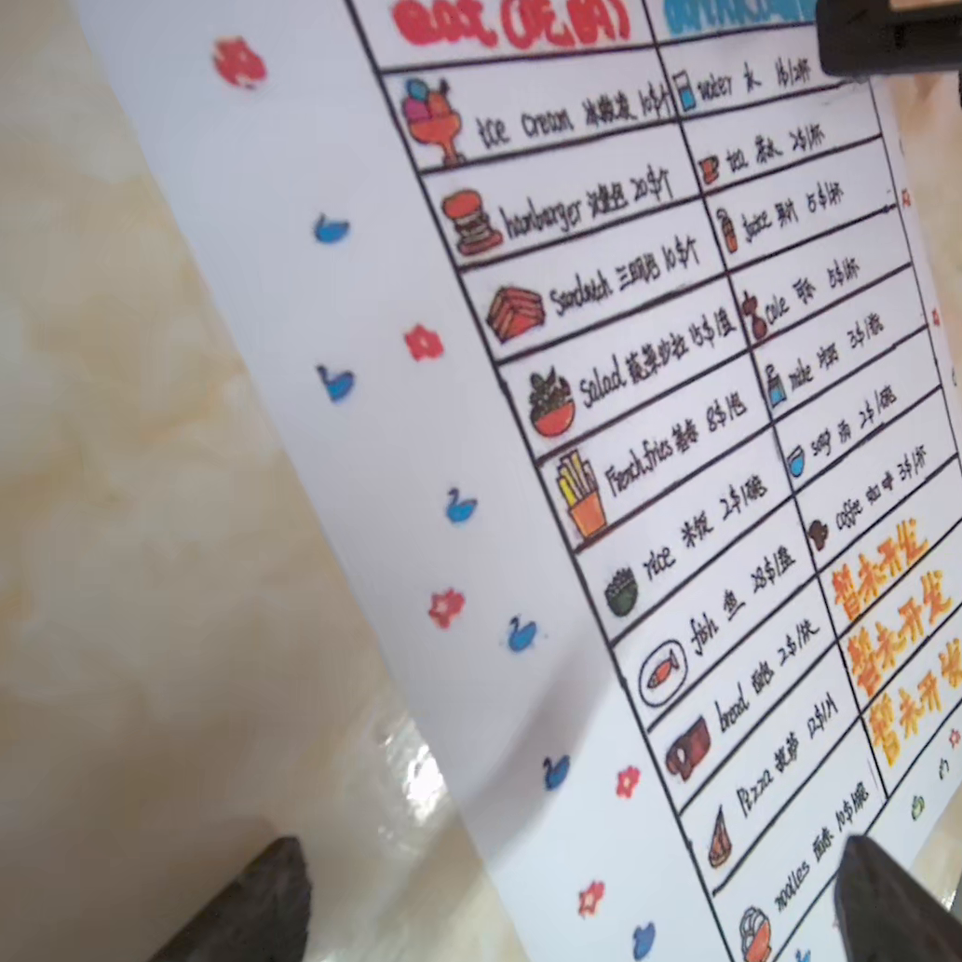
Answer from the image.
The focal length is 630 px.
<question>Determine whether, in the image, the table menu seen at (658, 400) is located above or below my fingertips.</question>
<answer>In the image, the table menu seen at (658, 400) is above the fingertips.</answer>
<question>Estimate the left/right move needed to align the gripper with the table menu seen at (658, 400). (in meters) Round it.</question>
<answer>To line the gripper up with the table menu seen at (658, 400), it needs to move 0.02 m to the right.</answer>
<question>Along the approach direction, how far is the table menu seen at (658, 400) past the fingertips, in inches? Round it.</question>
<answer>Ignoring sideways offset, the table menu seen at (658, 400) is ahead of the fingertips along the gripper's pointing direction by 3 in.</answer>
